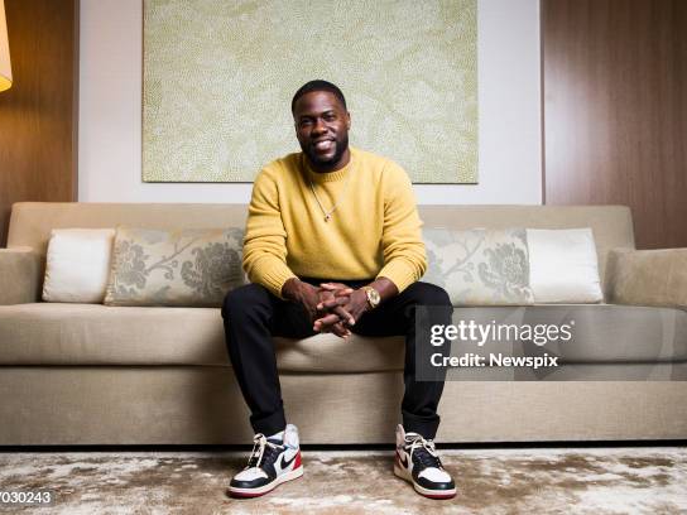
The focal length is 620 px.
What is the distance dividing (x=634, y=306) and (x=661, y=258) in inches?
7.4

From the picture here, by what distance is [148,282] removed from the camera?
2.25m

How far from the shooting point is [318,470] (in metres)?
1.64

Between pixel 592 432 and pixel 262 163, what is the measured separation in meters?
1.78

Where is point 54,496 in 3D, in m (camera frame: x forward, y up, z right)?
(1.42, -0.55, -0.66)

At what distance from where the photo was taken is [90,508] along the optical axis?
135 centimetres

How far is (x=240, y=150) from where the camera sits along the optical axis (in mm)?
2838

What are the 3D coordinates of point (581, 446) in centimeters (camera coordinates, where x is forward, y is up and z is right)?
(190, -58, 73)

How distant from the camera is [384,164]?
187cm

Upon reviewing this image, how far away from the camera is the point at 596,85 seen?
9.56 ft

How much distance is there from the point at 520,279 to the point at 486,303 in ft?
0.53

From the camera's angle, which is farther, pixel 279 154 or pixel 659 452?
pixel 279 154

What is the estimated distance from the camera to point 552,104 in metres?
2.89

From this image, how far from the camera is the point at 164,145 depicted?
9.32ft

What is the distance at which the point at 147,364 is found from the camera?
1.83 meters

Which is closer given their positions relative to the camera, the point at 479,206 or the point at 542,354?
the point at 542,354

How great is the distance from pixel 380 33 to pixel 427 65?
261 millimetres

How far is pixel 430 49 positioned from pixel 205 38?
1041 millimetres

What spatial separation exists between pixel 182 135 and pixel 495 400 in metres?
1.84

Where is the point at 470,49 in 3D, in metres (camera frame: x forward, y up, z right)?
(2.89, 0.97, 0.59)

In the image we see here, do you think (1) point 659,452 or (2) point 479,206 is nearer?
(1) point 659,452
